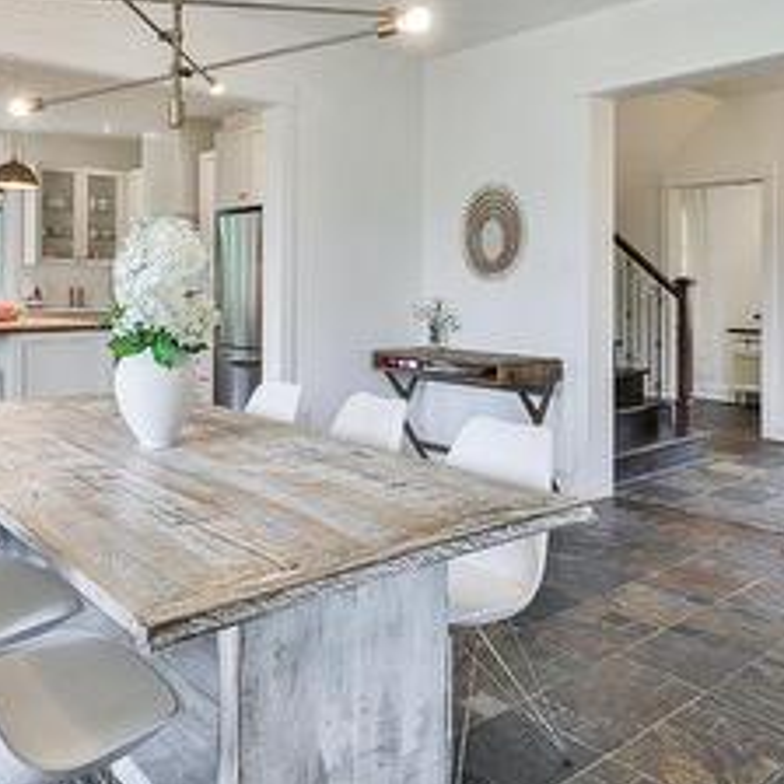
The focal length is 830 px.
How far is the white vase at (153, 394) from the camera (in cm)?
238.7
